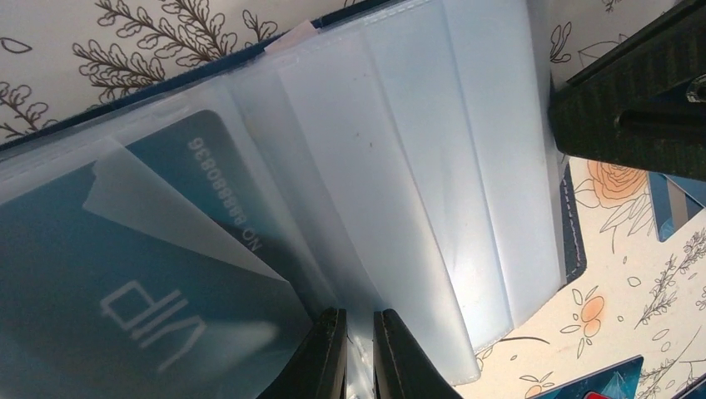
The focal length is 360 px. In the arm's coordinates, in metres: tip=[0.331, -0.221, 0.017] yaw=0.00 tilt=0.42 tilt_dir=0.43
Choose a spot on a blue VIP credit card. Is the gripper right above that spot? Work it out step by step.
Blue VIP credit card: pixel (141, 319)
Spot straight below the gripper: (361, 328)
Offset right in the picture ≈ -0.049 m
Offset up in the picture ≈ 0.017 m
Picture right, in the arm's axes = (cos(yaw), sin(yaw)) = (cos(0.00), sin(0.00)) = (1.000, 0.000)
Picture up, in the arm's axes = (-sin(yaw), cos(yaw)) = (0.000, 1.000)
Move = offset right · picture right + offset up · picture up = -0.049 · (1.000, 0.000) + 0.017 · (0.000, 1.000) = (-0.049, 0.017) m
New position = tip + move = (0.331, -0.221) + (-0.049, 0.017) = (0.282, -0.204) m
Length of the move = √((-0.049)² + 0.017²) = 0.052 m
Lined up (within 0.02 m)? 0.052 ≥ 0.02, so no
